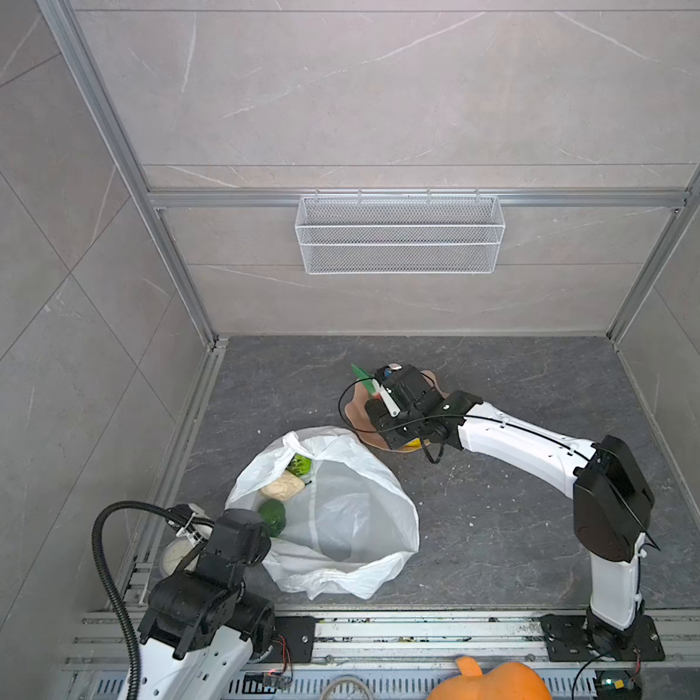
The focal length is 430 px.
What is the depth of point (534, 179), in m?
0.916
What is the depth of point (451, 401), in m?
0.651
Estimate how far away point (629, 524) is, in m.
0.503
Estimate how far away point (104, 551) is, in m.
0.500
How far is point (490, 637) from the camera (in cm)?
76.3
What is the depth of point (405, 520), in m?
0.698
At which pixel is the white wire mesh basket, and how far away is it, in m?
(410, 240), 0.898 m
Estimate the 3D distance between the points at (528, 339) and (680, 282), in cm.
37.8
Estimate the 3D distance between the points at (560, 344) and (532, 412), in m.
0.276
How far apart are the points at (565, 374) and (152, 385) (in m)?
1.037
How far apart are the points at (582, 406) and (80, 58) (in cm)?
124.2
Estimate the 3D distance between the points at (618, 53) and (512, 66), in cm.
18.5
